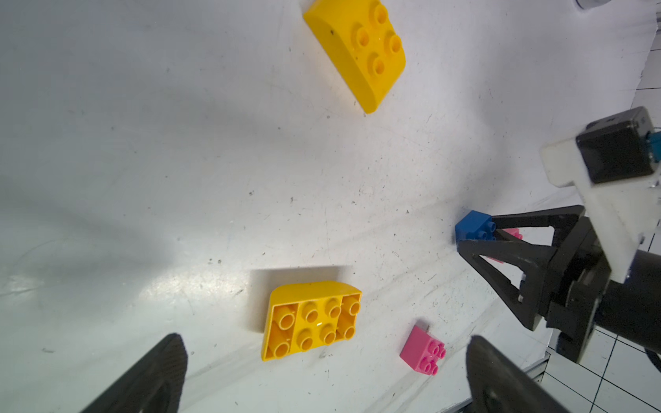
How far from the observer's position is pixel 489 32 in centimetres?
22.2

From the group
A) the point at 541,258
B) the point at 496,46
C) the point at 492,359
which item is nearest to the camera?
the point at 492,359

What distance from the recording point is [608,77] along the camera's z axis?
44.5cm

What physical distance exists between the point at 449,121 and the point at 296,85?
14.2 cm

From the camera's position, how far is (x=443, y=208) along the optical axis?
245 millimetres

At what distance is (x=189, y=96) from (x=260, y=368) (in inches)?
6.04

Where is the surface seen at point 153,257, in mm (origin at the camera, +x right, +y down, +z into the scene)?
(-80, 22, 120)

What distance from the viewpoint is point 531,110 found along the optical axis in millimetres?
304

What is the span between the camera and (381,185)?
0.192 metres

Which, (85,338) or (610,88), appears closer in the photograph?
(85,338)

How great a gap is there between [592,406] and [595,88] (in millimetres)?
602

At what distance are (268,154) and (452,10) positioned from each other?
172 millimetres

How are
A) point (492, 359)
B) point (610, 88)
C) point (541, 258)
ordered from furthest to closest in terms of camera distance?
1. point (610, 88)
2. point (541, 258)
3. point (492, 359)

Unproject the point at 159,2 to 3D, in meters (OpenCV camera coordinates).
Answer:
(-0.066, -0.074, 0.099)

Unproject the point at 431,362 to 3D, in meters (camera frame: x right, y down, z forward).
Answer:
(0.096, 0.138, 0.258)

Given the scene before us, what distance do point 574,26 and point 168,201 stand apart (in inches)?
18.38

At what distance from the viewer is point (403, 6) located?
165 millimetres

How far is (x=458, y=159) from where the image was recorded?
240 mm

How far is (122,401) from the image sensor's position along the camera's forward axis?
0.067 m

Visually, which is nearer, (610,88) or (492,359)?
(492,359)

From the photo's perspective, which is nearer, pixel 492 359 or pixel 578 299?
pixel 492 359

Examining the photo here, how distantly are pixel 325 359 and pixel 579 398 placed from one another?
2.352 feet

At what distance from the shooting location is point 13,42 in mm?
82
